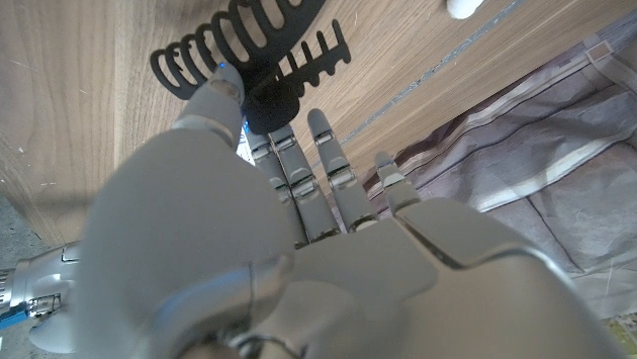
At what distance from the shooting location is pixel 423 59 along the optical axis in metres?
0.31

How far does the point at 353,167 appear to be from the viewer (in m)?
0.66

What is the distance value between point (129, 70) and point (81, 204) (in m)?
0.32

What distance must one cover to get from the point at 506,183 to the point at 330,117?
1.331ft

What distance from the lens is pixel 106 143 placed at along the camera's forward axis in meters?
0.26

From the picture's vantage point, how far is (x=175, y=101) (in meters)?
0.24

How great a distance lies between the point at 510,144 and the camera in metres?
0.49

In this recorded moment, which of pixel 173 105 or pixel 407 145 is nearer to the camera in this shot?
pixel 173 105

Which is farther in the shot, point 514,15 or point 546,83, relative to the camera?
point 546,83

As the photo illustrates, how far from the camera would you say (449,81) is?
39.2 cm

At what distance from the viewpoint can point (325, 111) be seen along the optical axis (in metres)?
0.35

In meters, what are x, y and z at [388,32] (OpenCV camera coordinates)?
(0.076, -0.147, 0.251)

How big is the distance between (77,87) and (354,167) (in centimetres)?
56.9

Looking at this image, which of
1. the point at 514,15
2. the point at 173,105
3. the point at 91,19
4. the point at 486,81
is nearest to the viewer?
the point at 91,19

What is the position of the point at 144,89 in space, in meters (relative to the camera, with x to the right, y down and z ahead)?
(-0.167, -0.079, 0.215)

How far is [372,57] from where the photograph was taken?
0.28m

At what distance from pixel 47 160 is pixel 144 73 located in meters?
0.18
